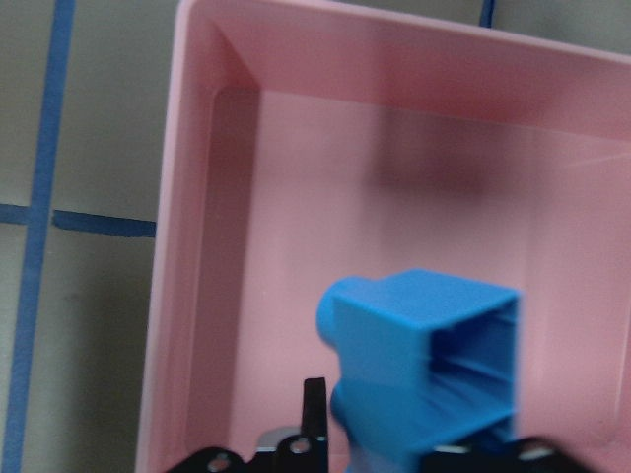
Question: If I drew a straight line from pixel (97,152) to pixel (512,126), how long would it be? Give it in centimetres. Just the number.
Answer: 25.4

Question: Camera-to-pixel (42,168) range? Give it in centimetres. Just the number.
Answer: 24.8

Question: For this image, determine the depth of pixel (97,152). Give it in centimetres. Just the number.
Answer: 25.2

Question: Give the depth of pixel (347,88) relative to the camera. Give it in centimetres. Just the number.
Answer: 25.7

